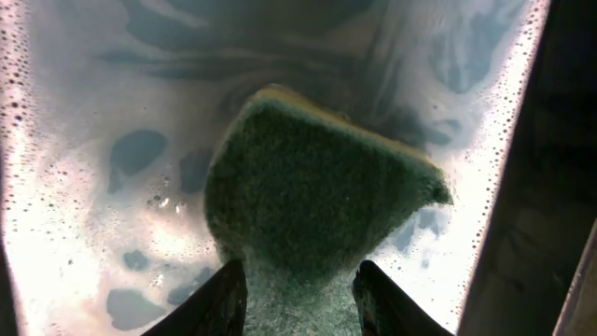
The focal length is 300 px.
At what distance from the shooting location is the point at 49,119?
99mm

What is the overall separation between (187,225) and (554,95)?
0.442 feet

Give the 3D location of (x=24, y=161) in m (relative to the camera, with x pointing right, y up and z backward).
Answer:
(-0.093, 0.002, -0.101)

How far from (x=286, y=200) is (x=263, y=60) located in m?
0.047

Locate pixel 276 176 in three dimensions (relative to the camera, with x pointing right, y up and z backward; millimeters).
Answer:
(-8, -3, -99)

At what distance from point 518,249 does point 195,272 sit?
11.9cm

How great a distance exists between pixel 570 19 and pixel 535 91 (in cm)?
2.3

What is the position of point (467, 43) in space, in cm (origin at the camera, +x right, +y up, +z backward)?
(5.7, 4.3, -10.3)

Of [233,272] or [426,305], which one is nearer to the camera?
[233,272]

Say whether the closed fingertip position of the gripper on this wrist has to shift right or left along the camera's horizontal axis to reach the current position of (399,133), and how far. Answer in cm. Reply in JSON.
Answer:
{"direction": "right", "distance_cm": 3.6}

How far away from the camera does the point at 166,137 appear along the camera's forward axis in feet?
0.338

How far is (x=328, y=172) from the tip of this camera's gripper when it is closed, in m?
0.034

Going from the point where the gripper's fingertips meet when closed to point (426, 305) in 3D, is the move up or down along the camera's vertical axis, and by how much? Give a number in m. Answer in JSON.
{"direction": "down", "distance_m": 0.024}

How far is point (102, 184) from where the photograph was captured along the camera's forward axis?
0.344 ft

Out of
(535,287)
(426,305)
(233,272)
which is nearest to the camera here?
(233,272)

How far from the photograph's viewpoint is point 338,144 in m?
0.098

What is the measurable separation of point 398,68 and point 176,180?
0.086 m

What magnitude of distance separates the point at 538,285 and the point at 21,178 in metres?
0.180

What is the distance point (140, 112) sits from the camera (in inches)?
3.96

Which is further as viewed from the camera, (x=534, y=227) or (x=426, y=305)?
(x=426, y=305)

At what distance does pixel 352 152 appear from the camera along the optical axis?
9.9 cm

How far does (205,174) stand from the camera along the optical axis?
0.106m

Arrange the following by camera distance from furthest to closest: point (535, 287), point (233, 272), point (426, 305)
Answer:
1. point (426, 305)
2. point (535, 287)
3. point (233, 272)

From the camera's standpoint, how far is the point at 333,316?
0.363 feet

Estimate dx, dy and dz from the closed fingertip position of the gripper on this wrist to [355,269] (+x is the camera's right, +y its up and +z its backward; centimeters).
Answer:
(2.1, -0.3, -1.5)

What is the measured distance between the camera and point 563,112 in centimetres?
9.8

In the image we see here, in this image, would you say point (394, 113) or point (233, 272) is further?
point (394, 113)
